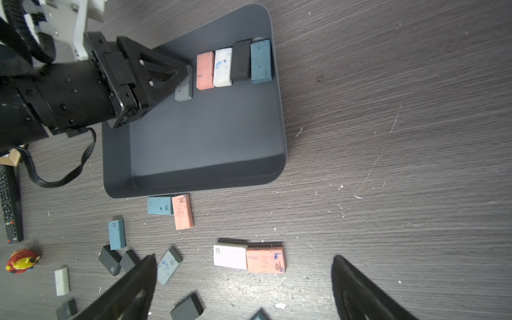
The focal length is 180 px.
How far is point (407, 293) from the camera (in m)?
0.168
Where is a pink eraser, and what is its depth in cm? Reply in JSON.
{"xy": [205, 58], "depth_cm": 24.7}
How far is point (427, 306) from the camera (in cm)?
16.2
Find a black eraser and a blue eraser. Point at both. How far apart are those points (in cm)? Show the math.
Black eraser: pixel (240, 55), depth ≈ 22.9 cm
Blue eraser: pixel (260, 48), depth ≈ 22.1 cm
Difference in the image plane ≈ 2.5 cm
Depth difference = 22.9 - 22.1 = 0.8 cm
Distance = sqrt(difference in the image plane^2 + depth difference^2) = sqrt(2.5^2 + 0.8^2) = 2.6 cm
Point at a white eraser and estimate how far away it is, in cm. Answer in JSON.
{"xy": [223, 54], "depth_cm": 23.8}
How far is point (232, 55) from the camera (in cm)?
23.3
